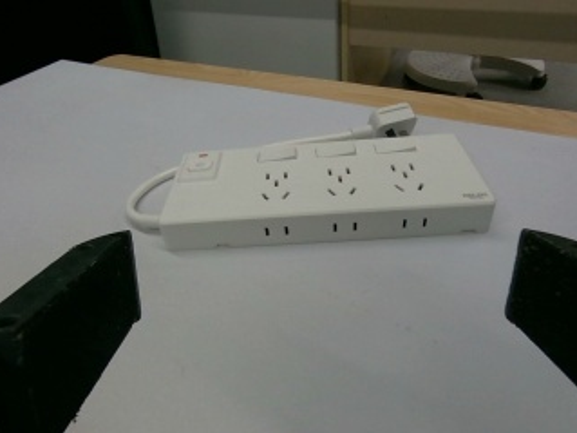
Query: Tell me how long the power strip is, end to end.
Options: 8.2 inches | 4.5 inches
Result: 8.2 inches
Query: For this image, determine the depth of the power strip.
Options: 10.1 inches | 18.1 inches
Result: 10.1 inches
